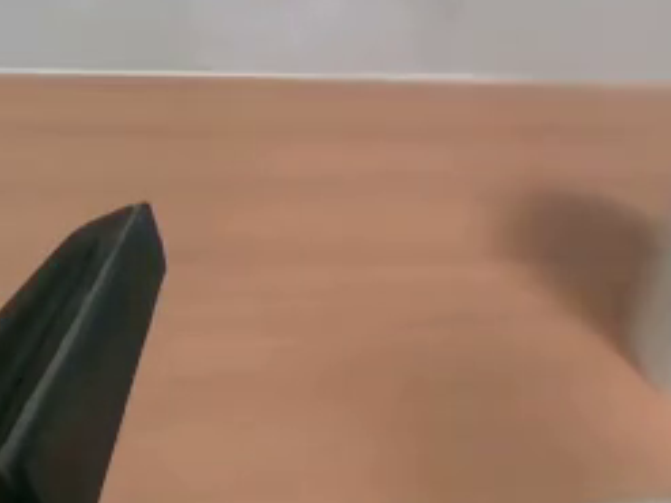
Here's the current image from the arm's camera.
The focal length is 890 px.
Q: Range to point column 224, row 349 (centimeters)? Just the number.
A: 61.2
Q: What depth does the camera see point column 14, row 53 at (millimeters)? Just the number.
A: 944
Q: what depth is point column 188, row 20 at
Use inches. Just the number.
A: 37.1
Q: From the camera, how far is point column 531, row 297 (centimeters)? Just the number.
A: 67.3
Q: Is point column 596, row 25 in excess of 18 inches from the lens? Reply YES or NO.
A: YES
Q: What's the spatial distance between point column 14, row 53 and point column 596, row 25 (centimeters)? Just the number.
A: 62.9
